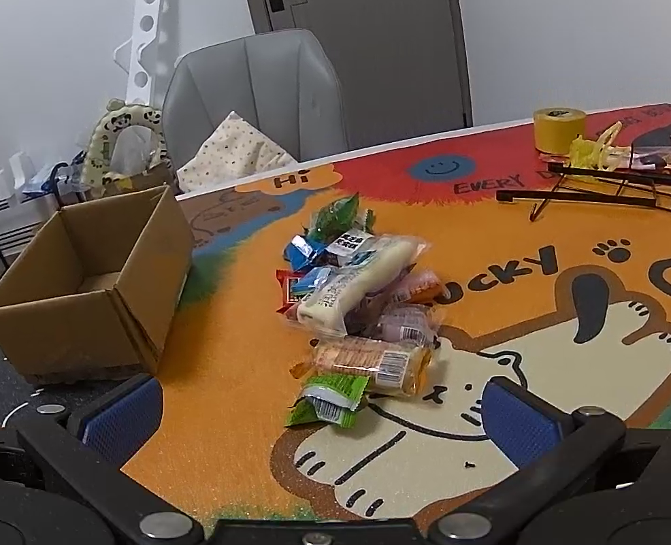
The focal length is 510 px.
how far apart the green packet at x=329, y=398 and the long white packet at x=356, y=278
0.102 meters.

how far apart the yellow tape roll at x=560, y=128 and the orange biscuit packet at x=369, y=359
0.460 meters.

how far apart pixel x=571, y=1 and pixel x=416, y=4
0.953 meters.

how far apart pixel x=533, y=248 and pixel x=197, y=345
0.335 meters.

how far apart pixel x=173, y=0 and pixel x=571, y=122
1.750 meters.

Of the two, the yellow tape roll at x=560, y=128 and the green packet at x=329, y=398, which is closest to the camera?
The green packet.

